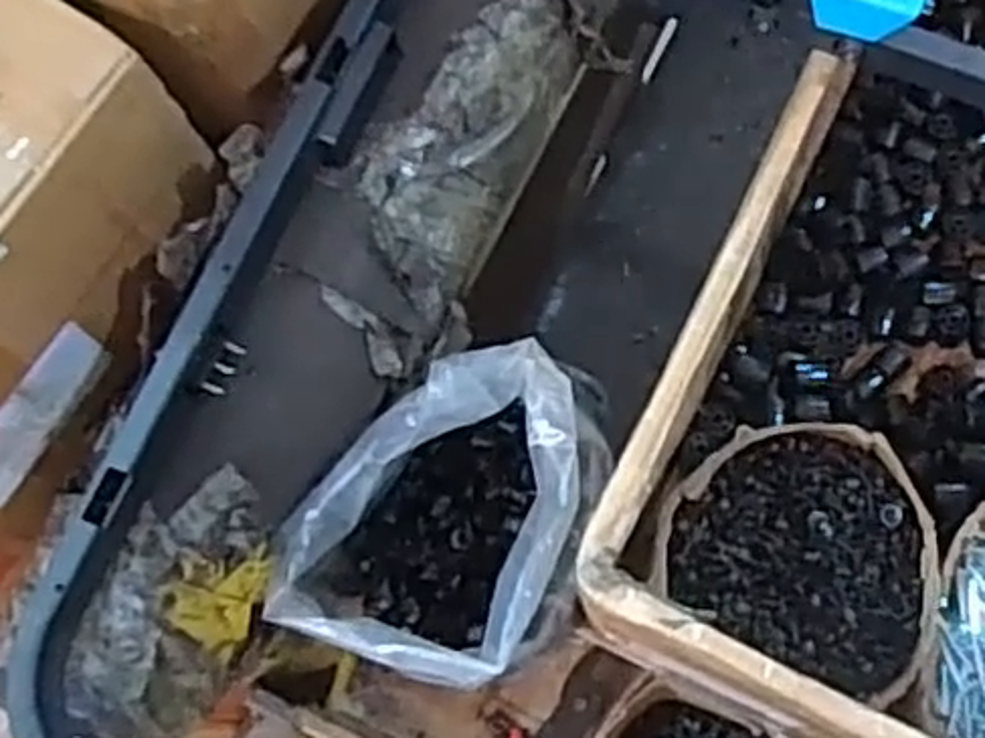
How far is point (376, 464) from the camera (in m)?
0.61
